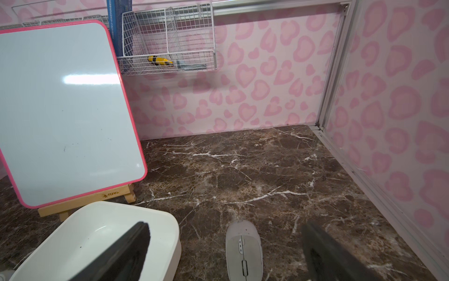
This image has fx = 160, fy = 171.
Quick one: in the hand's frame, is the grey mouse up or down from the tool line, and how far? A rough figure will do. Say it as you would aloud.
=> down eighteen centimetres
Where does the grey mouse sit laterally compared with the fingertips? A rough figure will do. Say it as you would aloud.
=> right three centimetres
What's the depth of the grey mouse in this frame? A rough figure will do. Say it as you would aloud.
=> twenty-six centimetres
